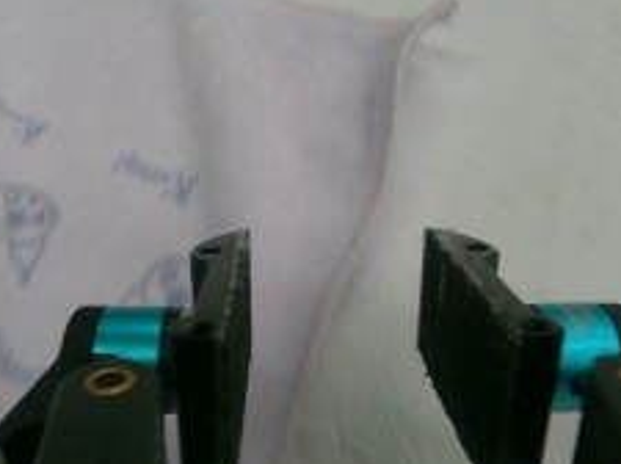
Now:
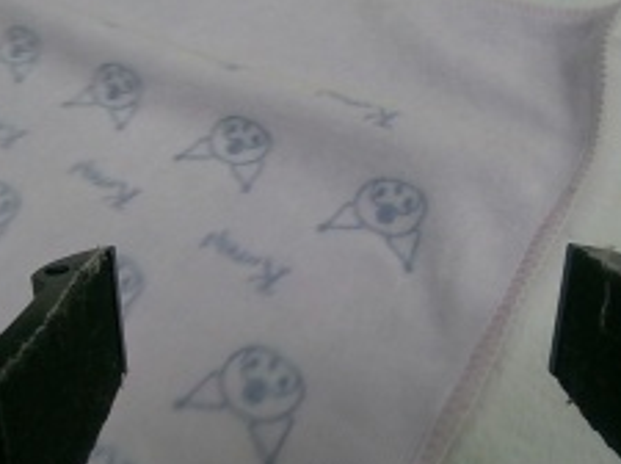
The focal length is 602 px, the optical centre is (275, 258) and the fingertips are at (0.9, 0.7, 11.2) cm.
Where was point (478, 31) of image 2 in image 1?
[295, 44]
